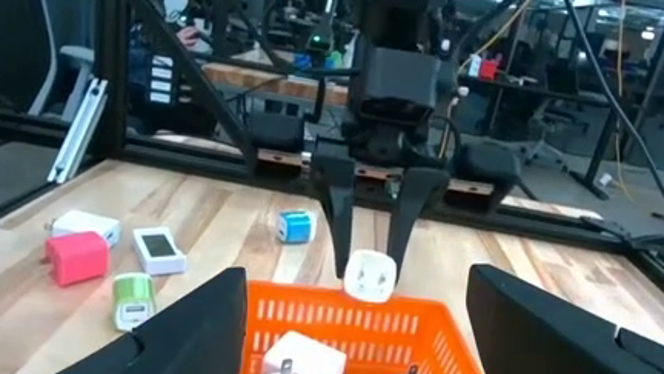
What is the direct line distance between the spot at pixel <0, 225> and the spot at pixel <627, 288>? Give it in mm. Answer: Roughly 681 millimetres.
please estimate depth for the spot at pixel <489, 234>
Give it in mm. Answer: Roughly 675 millimetres.
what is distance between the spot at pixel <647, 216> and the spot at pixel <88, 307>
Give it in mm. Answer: Roughly 3914 millimetres.
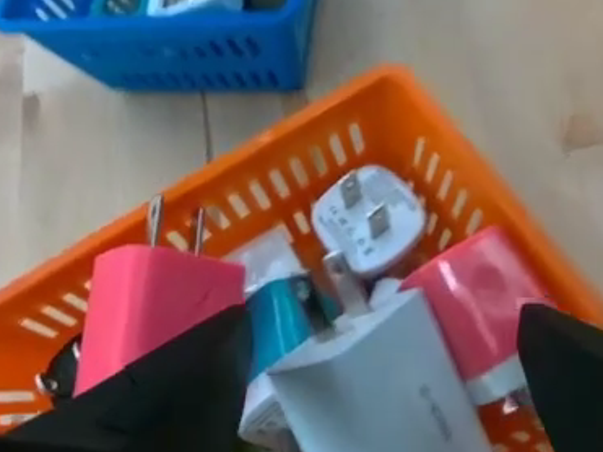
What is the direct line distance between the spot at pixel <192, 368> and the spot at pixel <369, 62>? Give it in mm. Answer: Roughly 172 millimetres.
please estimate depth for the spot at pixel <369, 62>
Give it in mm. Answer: Roughly 218 millimetres.
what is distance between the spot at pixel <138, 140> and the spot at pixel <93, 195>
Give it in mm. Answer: Roughly 30 millimetres.
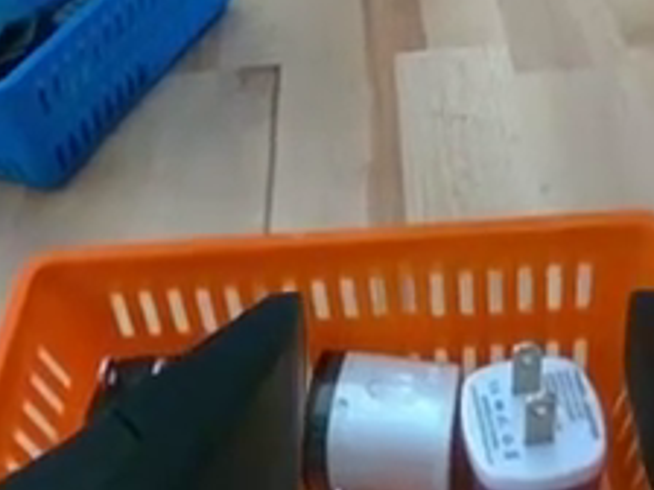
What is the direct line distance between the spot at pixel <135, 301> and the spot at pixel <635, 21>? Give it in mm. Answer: Roughly 228 millimetres.
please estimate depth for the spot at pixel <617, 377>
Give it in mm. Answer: Roughly 228 millimetres.
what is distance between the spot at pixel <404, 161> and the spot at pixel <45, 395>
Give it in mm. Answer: Roughly 144 millimetres.
